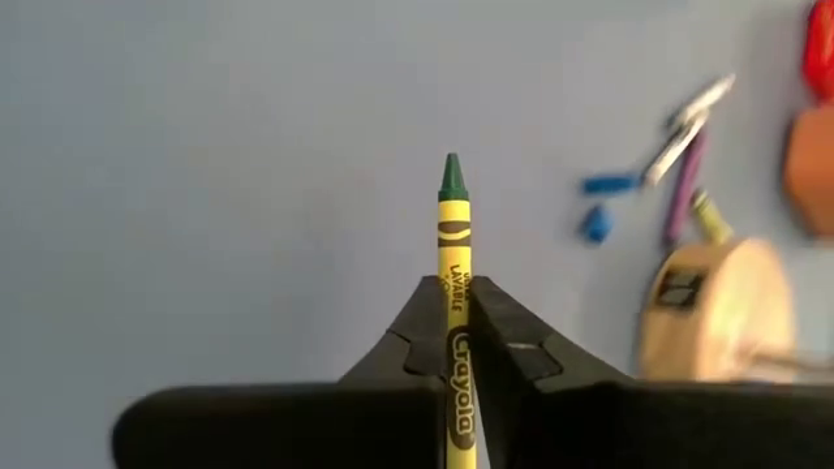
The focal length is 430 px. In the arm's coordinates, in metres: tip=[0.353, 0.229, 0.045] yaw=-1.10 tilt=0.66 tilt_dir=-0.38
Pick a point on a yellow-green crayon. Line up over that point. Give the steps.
Yellow-green crayon: pixel (452, 210)
Going straight down, the gripper lands at: (373, 290)
Offset right in the picture ≈ -0.003 m
Offset up in the picture ≈ 0.024 m
Picture right, in the arm's axes = (cos(yaw), sin(yaw)) = (cos(-1.10), sin(-1.10)) = (0.454, -0.891)
Picture up, in the arm's axes = (-sin(yaw), cos(yaw)) = (0.891, 0.454)
Move = offset right * picture right + offset up * picture up = -0.003 * (0.454, -0.891) + 0.024 * (0.891, 0.454) = (0.020, 0.014) m
Goal = tip + move = (0.353, 0.229) + (0.020, 0.014) = (0.373, 0.243) m
Distance to move = sqrt(0.020^2 + 0.014^2) = 0.024 m
Already lined up (within 0.02 m)? 0.024 >= 0.02, so no
